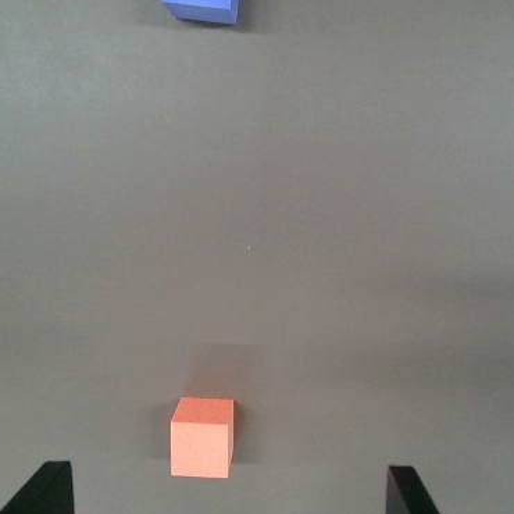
The orange block @ column 203, row 420 — how wide is it in reality?
Answer: 64mm
Quick one: depth of the orange block @ column 203, row 420?
Answer: 568mm
